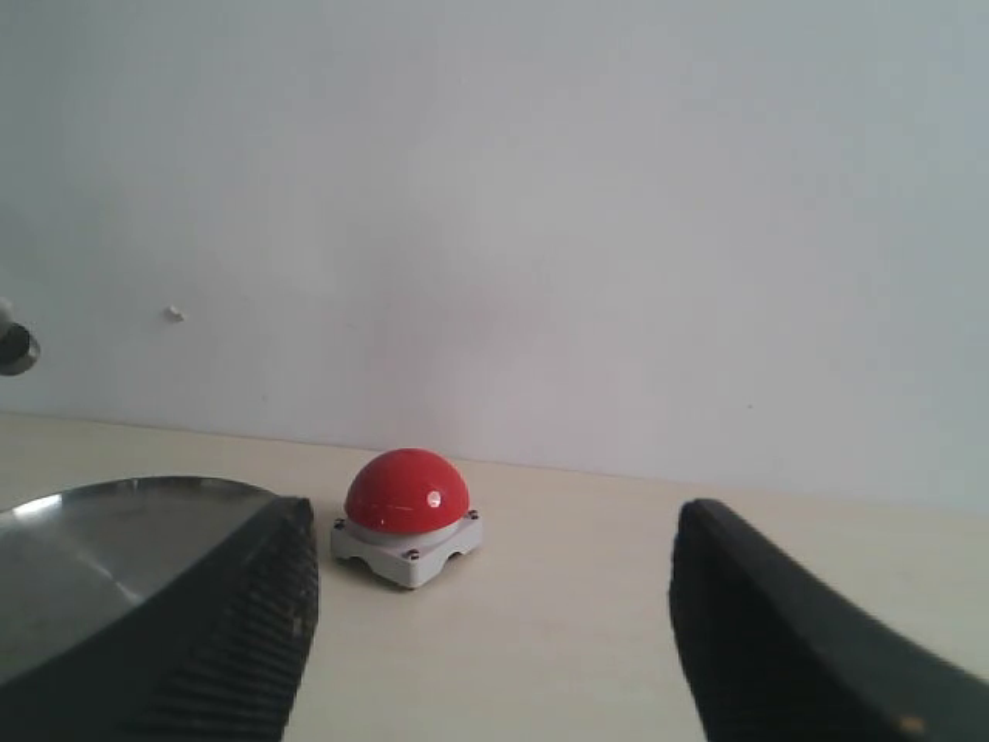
[request] the depth at the red button at <410, 490>?
[reply] approx. 20.7 inches
[request] Measure the width of the red button at <410, 490> from the image.
[reply] approx. 3.4 inches
